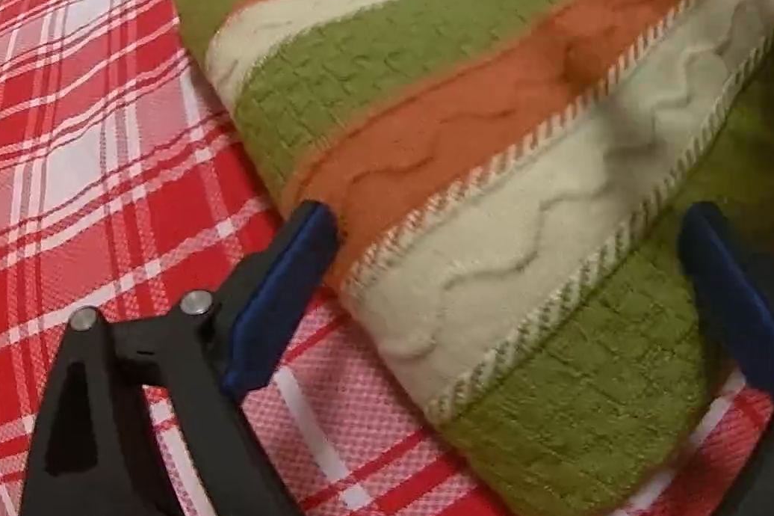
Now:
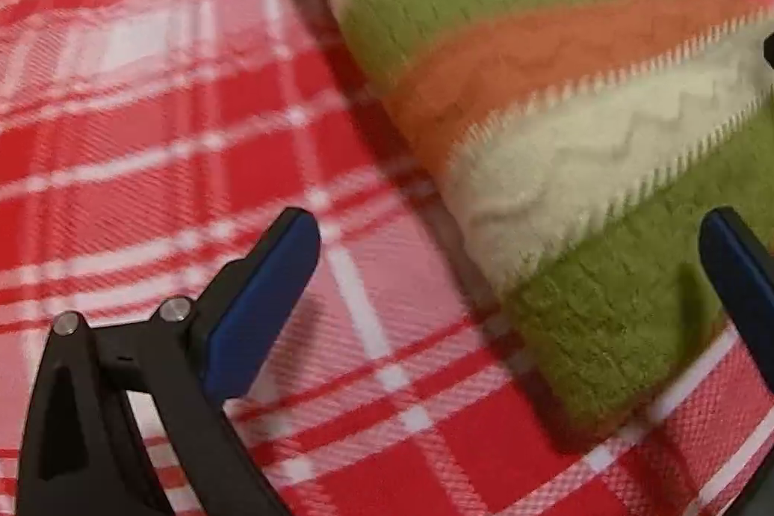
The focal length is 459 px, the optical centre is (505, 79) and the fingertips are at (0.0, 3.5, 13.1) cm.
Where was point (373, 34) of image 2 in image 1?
[266, 139]
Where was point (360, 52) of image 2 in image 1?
[258, 160]
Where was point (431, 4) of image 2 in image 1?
[327, 87]
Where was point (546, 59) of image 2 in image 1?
[432, 151]
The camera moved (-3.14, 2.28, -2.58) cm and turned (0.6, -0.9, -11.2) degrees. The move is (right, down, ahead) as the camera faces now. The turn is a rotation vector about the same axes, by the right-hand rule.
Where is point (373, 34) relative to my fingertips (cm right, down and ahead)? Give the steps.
Same point in image 1: (266, 139)
Lens distortion: too large to triangulate
Depth ≈ 17.9 cm
Right of the camera ≈ -5.3 cm
Down from the camera ≈ -1.8 cm
Offset = (right, down, depth) - fingertips = (-5.3, -1.8, 17.9) - (0.0, 3.5, 13.1) = (-5.3, -5.3, 4.8) cm
If I closed now, would that point be between the fingertips? no
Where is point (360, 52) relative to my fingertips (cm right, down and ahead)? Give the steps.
Same point in image 1: (258, 160)
Lens distortion: too large to triangulate
Depth ≈ 18.5 cm
Right of the camera ≈ -6.1 cm
Down from the camera ≈ -1.1 cm
Offset = (right, down, depth) - fingertips = (-6.1, -1.1, 18.5) - (0.0, 3.5, 13.1) = (-6.1, -4.6, 5.4) cm
If I closed now, would that point be between the fingertips? no
